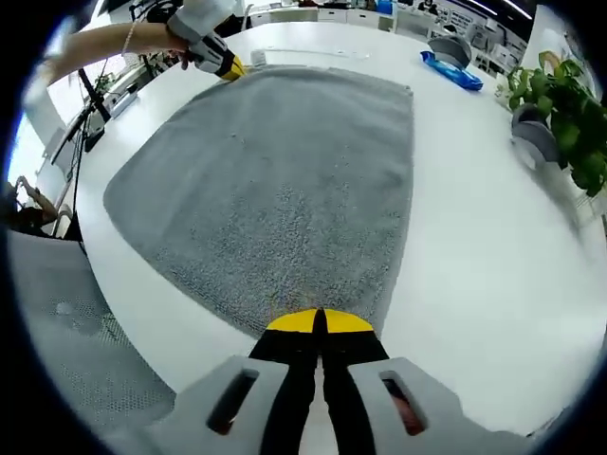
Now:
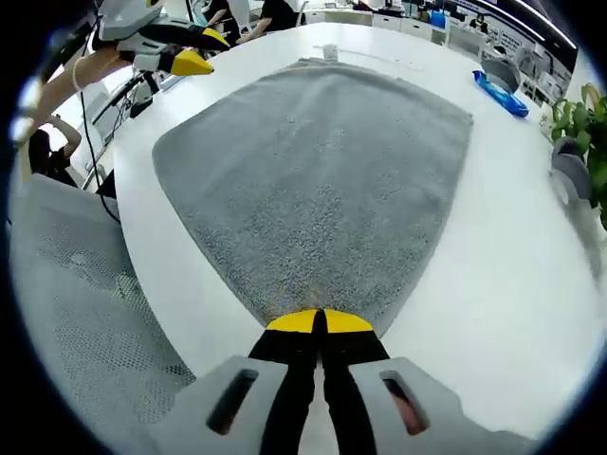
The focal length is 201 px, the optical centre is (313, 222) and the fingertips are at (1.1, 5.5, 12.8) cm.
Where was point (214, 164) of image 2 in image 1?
[170, 195]
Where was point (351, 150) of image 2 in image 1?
[301, 149]
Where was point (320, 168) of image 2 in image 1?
[275, 175]
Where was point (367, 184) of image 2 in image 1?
[327, 178]
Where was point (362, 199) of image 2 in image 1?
[326, 194]
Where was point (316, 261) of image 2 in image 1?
[299, 266]
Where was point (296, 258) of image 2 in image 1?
[278, 269]
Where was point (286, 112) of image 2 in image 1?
[227, 126]
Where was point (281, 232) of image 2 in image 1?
[255, 249]
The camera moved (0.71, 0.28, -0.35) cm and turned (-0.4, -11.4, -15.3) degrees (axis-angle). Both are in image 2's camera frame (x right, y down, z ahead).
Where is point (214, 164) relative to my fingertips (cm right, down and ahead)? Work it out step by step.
Match in image 1: (170, 195)
Lens distortion: too large to triangulate
Estimated depth ≈ 19.2 cm
Right of the camera ≈ -10.6 cm
Down from the camera ≈ -6.2 cm
From the fingertips = (right, down, depth) - fingertips = (-10.6, -6.2, 19.2) - (1.1, 5.5, 12.8) = (-11.7, -11.7, 6.4) cm
Would closing now pinch that exact spot? no
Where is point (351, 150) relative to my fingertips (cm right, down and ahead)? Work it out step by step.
Match in image 1: (301, 149)
Lens distortion: too large to triangulate
Estimated depth ≈ 18.1 cm
Right of the camera ≈ 3.6 cm
Down from the camera ≈ -6.9 cm
From the fingertips = (right, down, depth) - fingertips = (3.6, -6.9, 18.1) - (1.1, 5.5, 12.8) = (2.5, -12.4, 5.3) cm
Would closing now pinch that exact spot? no
